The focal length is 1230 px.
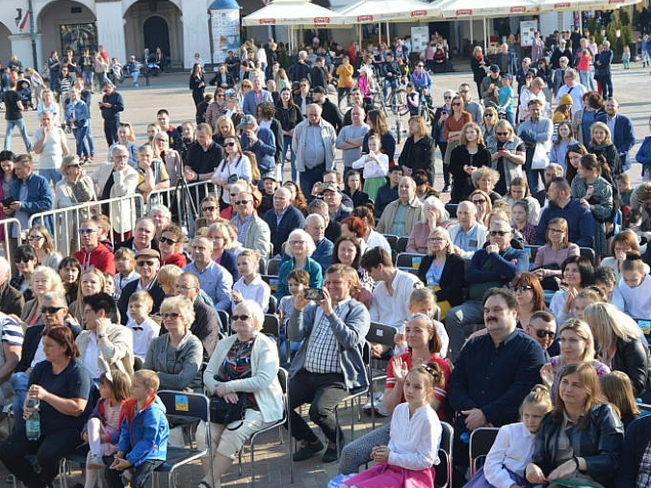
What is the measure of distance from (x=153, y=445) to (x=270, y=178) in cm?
617

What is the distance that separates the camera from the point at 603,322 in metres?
7.72

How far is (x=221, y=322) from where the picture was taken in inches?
392

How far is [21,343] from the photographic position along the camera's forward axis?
9.04 m

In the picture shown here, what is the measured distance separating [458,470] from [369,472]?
2.31 feet

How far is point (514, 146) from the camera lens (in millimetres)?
14824

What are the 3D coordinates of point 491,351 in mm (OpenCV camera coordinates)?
(1041, 676, 7750)

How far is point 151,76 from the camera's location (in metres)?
46.4

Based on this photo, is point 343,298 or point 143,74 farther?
point 143,74

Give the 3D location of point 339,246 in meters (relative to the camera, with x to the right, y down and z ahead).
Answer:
(0.12, 0.02, 10.32)

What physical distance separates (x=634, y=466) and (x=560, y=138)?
862 centimetres

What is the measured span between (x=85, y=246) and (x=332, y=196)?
266cm

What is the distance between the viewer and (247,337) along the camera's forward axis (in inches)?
331

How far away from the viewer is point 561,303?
922 centimetres

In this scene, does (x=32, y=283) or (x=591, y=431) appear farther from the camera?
(x=32, y=283)

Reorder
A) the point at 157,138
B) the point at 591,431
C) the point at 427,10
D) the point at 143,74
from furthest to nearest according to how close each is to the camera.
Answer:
1. the point at 143,74
2. the point at 427,10
3. the point at 157,138
4. the point at 591,431

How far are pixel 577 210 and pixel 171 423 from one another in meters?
4.91

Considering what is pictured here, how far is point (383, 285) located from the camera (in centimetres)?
981

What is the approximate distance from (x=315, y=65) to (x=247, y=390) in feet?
72.4

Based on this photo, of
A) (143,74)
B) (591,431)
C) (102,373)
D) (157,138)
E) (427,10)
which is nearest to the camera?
(591,431)

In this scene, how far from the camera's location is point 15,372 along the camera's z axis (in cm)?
889

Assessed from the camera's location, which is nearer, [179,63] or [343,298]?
[343,298]

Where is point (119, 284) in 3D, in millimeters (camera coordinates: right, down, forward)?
(-1787, 351, 10644)
